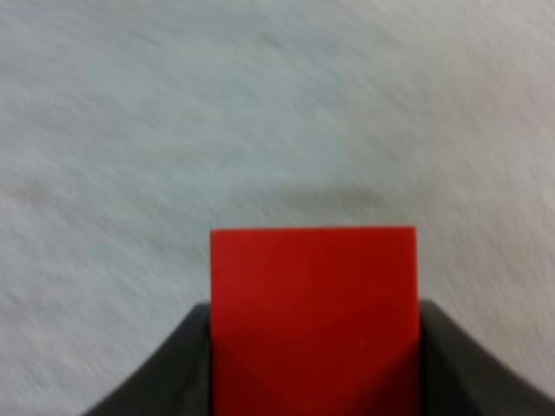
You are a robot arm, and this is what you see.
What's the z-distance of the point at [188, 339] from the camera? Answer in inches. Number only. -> 4.0
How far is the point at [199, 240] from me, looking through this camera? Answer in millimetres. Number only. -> 315
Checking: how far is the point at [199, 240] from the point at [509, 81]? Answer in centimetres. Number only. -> 22.0
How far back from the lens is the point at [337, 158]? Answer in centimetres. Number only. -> 32.6
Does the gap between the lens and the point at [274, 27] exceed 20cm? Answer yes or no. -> Yes.
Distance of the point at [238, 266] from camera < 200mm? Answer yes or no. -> Yes.
